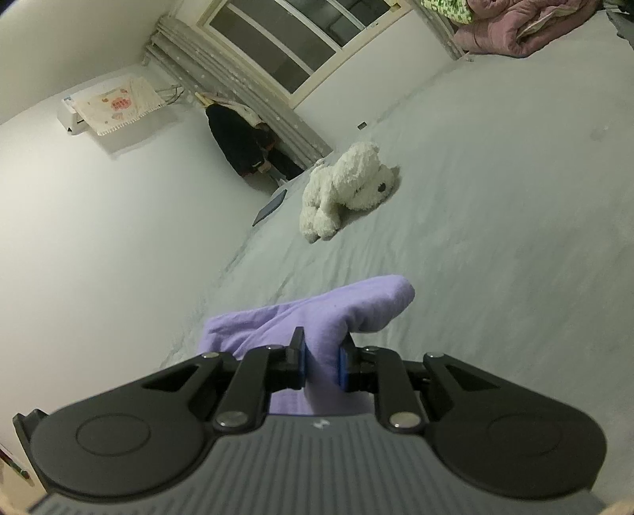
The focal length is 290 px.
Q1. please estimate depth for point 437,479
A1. 3.6 cm

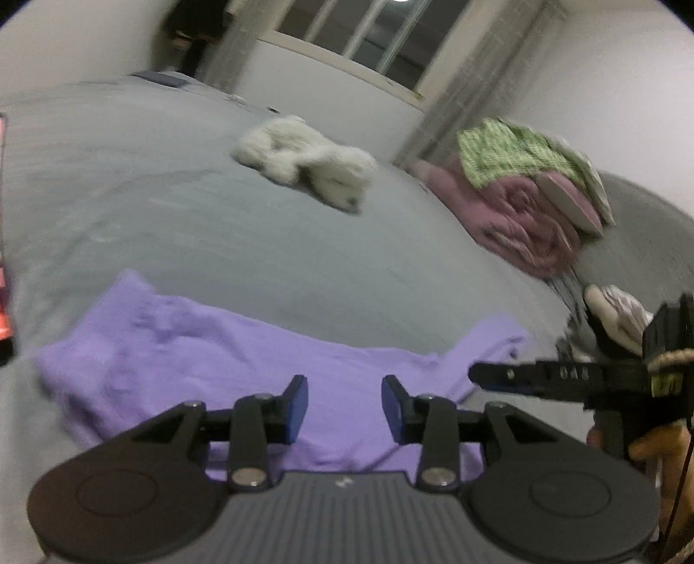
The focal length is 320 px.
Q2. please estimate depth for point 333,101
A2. 213.6 cm

